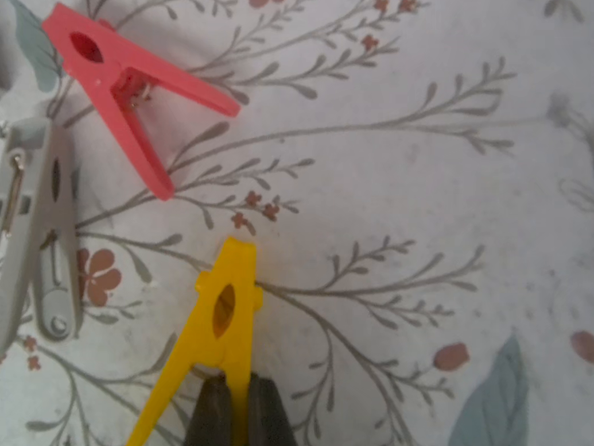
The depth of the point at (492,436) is 10.5 cm.
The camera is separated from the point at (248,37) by 10.3 cm.
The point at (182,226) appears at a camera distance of 10.3 cm.
